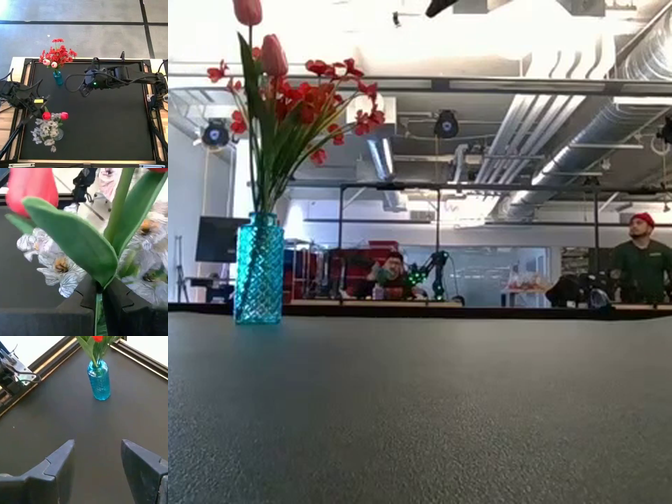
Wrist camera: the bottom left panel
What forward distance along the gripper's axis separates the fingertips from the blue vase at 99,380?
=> 0.309 m
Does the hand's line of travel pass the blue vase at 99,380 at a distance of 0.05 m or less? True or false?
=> True
